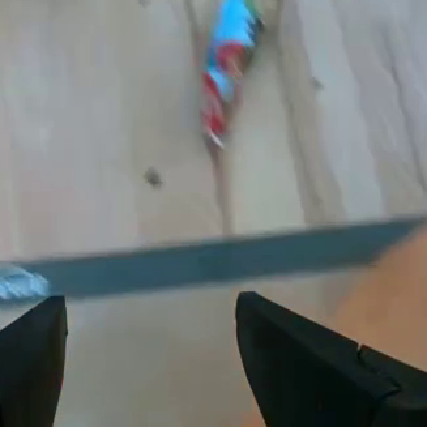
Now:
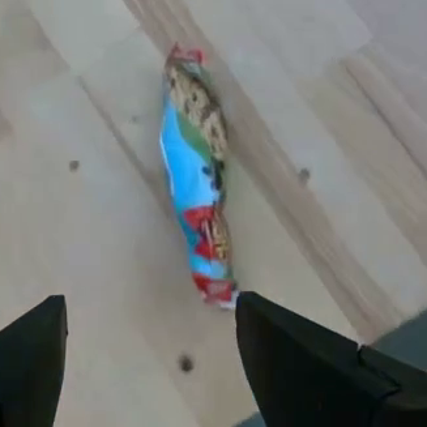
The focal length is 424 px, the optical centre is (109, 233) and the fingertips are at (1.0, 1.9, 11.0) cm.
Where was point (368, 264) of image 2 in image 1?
[336, 166]
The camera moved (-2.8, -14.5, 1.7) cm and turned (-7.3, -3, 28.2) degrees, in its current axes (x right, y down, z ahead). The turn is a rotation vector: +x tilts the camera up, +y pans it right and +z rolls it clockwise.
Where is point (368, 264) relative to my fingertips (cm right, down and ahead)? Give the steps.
In image 1: (336, 166)
Lens distortion: small
Without the rotation = (336, 166) rotated by (7.3, 3, -28.2) degrees = (298, -5)
Parallax in y = -5 - 264 = -269 px
Pixels from centre = -5 - 233 = -238 px
Depth = (focal length × move down - pixels from centre × move ahead) / parallax = (424 × (-14.5) - (-238) × 1.7) / (-269) = (-6148 - (-404.6)) / (-269) = -5743.4 / (-269) = 21.4 cm
Right of the camera ≈ 13.3 cm
Down from the camera ≈ 1.6 cm
From the fingertips = (right, down, depth) - fingertips = (13.3, 1.6, 21.4) - (1.0, 1.9, 11.0) = (12.3, -0.3, 10.4) cm
Between the fingers? no
